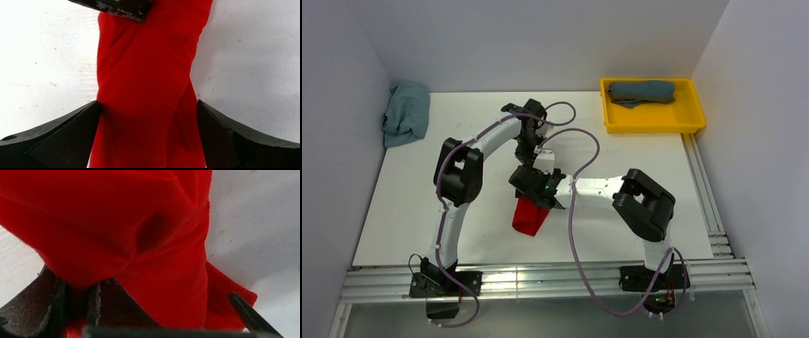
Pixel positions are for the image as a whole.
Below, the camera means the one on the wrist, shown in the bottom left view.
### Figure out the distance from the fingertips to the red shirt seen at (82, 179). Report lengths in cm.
6.0 cm

